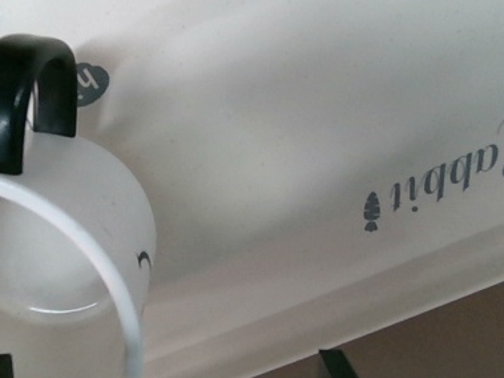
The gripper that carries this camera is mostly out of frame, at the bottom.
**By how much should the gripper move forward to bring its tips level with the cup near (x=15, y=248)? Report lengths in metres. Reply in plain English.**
The remaining forward travel before the fingers are even with the cup near (x=15, y=248) is 0.05 m.

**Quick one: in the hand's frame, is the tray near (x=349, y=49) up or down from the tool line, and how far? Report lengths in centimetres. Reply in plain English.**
The gripper's vertical error to the tray near (x=349, y=49), expressed in its own frame, is 10 cm up.

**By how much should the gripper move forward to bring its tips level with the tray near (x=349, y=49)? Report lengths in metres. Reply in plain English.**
The remaining forward travel before the fingers are even with the tray near (x=349, y=49) is 0.04 m.

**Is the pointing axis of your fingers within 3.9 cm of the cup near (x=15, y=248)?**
no

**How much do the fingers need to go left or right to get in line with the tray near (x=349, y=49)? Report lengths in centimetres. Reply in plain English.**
The sideways correction needed to align the end effector with the tray near (x=349, y=49) is 7 cm right.

